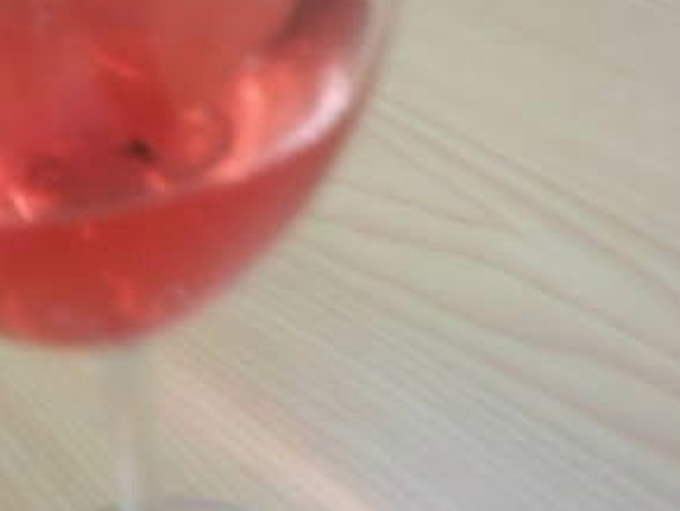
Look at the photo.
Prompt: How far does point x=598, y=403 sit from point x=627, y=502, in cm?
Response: 2.8 cm

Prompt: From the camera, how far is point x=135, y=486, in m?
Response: 0.238 m

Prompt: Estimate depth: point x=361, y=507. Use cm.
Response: 23.6 cm

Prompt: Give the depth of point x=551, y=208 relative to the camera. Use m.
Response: 0.320 m

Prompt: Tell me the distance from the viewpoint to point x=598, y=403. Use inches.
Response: 10.3 in

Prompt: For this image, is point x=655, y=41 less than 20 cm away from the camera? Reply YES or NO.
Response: NO

